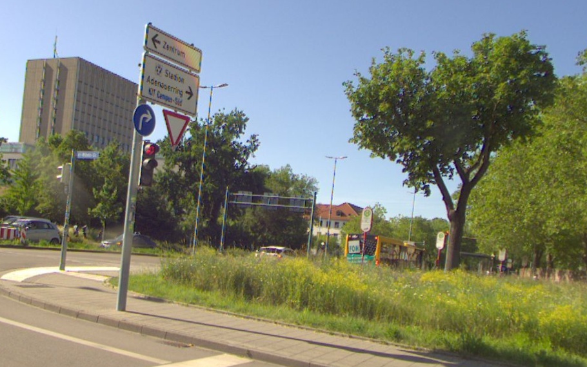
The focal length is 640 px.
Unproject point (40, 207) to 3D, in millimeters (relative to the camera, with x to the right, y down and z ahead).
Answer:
(-26784, 2266, 64766)

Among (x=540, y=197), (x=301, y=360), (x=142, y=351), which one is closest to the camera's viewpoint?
(x=142, y=351)

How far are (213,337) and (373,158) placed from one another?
2049 cm

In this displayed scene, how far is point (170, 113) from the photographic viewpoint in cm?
1240

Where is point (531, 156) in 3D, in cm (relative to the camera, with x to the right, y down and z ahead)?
(1724, -172, 5082)

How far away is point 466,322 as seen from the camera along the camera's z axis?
13.0 m

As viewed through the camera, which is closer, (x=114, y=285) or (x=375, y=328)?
(x=375, y=328)

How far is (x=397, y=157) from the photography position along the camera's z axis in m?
26.9

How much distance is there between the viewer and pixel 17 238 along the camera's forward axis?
3081cm

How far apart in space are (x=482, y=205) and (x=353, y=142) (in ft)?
103

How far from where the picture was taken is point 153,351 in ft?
28.9

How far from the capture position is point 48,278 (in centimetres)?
1621

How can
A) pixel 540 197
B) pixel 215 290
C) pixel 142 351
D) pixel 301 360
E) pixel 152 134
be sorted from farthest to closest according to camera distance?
pixel 540 197 → pixel 215 290 → pixel 152 134 → pixel 301 360 → pixel 142 351

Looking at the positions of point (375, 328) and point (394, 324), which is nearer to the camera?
point (375, 328)

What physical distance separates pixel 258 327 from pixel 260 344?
168 cm

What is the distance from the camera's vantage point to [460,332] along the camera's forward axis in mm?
12944

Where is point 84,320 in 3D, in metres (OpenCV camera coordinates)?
(-3.75, 2.35, 10.89)

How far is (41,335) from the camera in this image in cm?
874

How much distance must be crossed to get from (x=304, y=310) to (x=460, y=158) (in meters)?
15.6

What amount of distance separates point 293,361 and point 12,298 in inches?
260

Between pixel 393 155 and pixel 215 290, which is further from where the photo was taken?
pixel 393 155

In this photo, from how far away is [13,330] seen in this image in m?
8.83

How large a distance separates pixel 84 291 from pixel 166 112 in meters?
4.78
